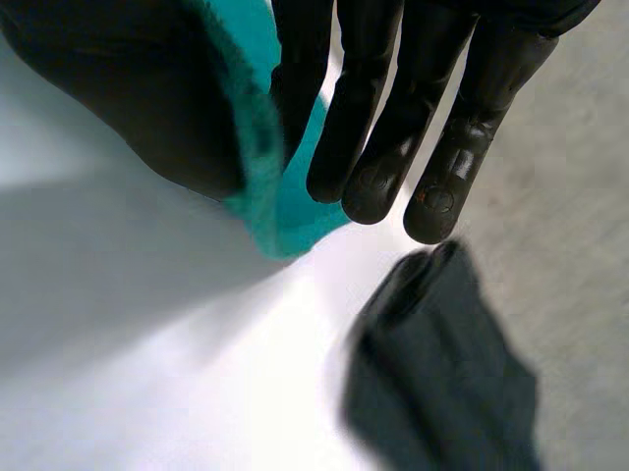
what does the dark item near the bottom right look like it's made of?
fabric
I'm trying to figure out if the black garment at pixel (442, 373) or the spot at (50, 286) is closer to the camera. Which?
Between the black garment at pixel (442, 373) and the spot at (50, 286), the one closer to the camera is the spot at (50, 286).
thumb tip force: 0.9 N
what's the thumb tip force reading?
0.9 N
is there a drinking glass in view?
no
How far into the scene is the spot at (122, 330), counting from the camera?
From where the picture was taken, the spot at (122, 330) is about 0.163 m away.
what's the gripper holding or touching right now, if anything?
a teal cloth
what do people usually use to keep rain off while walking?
an umbrella
